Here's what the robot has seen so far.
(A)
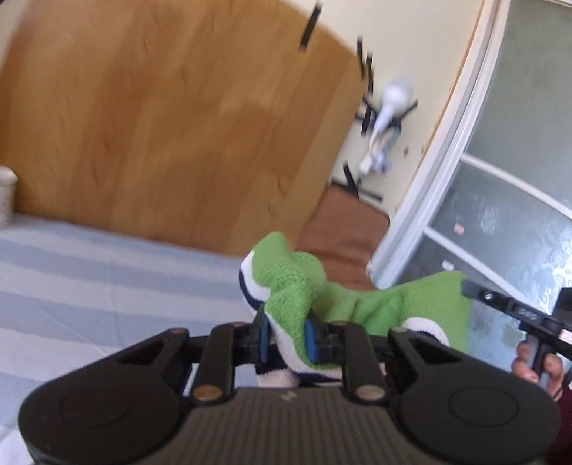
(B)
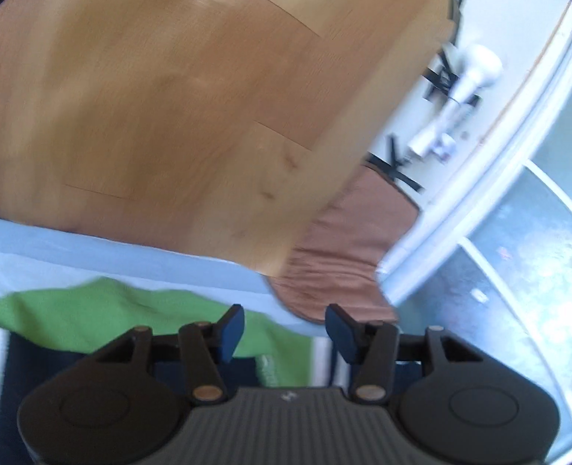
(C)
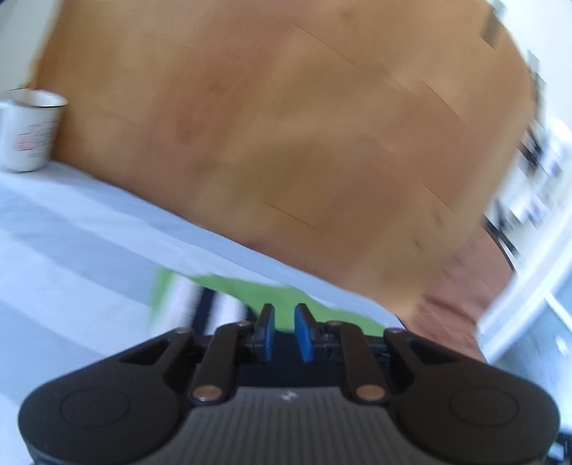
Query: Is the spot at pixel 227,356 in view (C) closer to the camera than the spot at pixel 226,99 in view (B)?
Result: Yes.
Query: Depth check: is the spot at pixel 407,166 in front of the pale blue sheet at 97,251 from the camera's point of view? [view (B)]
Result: No.
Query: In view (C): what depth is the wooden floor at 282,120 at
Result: 30.4 cm.
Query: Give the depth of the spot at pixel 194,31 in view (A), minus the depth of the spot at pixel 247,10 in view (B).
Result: 17.6 cm.
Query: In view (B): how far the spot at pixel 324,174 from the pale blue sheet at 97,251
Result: 31.4 cm.
